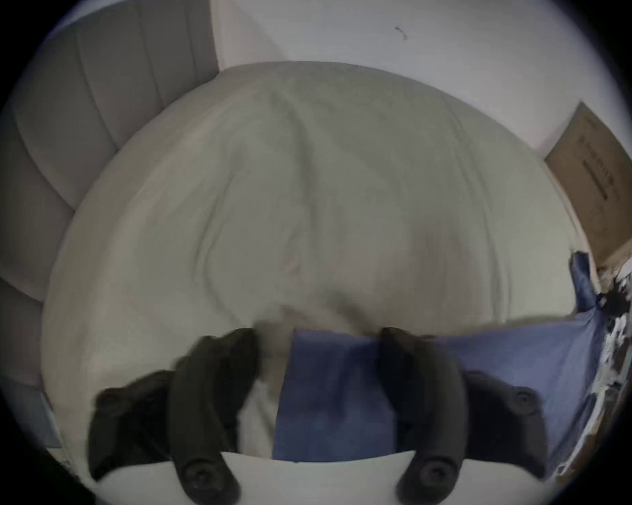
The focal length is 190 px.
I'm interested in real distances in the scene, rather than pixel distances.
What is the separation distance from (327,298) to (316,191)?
0.080 meters

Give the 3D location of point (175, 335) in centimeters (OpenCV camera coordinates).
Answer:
(-8.9, 5.3, 9.4)

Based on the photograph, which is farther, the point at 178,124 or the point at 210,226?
the point at 178,124

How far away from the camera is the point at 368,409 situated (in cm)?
8.4

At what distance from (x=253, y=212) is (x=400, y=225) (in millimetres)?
107

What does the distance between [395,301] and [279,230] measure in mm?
87

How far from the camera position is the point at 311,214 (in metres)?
0.133

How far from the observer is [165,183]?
0.486 ft

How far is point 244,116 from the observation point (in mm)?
201

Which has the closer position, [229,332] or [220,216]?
[229,332]

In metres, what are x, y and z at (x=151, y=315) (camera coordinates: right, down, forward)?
(-0.114, 0.044, 0.097)

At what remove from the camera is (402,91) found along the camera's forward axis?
295 mm

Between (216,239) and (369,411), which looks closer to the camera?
(369,411)

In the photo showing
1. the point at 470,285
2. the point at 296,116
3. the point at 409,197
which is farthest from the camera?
the point at 296,116

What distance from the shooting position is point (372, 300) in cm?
10.9

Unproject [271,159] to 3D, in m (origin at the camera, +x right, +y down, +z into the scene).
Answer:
(-0.040, -0.084, 0.158)

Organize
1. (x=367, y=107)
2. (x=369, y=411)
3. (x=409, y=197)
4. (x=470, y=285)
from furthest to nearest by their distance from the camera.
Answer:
(x=367, y=107)
(x=409, y=197)
(x=470, y=285)
(x=369, y=411)

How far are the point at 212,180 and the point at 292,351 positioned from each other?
15.0 centimetres

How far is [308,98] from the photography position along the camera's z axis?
0.751ft

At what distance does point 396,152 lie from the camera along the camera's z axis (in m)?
0.173

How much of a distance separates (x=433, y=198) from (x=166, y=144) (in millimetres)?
330

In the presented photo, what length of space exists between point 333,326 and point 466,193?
0.188 m

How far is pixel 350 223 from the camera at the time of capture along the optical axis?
131 mm
